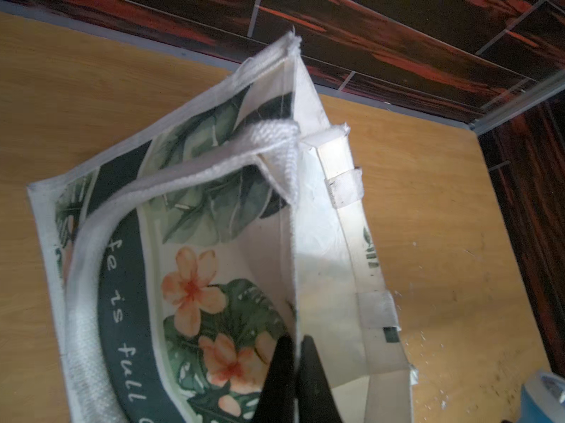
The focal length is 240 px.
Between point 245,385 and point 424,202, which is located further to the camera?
point 424,202

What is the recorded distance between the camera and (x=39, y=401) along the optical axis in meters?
0.240

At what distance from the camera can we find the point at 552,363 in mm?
588

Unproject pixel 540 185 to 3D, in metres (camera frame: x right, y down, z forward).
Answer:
(0.684, -0.066, 0.607)

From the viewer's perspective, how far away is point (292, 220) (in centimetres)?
9.2

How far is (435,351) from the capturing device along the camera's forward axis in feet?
1.450

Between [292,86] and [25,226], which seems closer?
[292,86]

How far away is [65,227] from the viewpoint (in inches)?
9.88

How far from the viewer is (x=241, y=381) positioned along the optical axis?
11.3 centimetres

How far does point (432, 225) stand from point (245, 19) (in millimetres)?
538

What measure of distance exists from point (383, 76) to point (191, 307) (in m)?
0.585

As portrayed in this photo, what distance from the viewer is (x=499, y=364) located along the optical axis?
499 millimetres

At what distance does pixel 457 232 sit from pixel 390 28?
45.1 cm

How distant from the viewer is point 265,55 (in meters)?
0.121

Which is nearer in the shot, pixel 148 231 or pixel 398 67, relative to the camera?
pixel 148 231

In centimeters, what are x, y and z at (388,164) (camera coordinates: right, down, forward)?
(24.5, -10.1, 53.9)

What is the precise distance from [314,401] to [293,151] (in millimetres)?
76
